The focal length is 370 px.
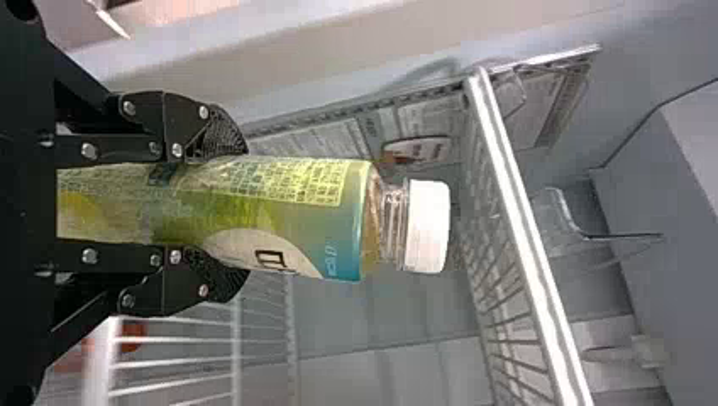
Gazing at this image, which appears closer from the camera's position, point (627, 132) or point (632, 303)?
point (627, 132)

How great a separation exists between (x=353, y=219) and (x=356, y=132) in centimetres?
22.6

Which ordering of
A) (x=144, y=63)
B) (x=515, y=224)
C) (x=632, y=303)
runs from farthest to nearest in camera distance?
(x=632, y=303) → (x=144, y=63) → (x=515, y=224)

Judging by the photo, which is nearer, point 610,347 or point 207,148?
point 207,148

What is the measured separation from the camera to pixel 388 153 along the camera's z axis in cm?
38.4

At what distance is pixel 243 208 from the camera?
142 mm

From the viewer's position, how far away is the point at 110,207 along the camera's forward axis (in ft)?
0.513

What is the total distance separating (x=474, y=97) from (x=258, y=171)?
0.166 meters

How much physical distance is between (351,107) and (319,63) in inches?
2.23

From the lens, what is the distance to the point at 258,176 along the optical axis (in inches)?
5.83

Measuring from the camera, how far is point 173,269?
134 millimetres

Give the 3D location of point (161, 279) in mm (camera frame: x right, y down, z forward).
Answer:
(-71, 28, 128)

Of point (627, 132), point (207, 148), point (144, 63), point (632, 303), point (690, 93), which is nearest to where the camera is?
point (207, 148)

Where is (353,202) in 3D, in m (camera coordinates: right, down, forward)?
(-0.004, 0.000, 0.138)

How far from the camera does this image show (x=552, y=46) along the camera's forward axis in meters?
0.275

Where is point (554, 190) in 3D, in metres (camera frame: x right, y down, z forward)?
(0.120, -0.007, 0.232)

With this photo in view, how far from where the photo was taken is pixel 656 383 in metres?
0.440

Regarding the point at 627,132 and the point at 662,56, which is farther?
the point at 627,132

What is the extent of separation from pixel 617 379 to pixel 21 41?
23.25 inches

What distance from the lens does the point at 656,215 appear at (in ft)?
1.323

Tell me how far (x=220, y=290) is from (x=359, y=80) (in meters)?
0.192

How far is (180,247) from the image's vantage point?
0.449 feet

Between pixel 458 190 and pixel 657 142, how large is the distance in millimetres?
224
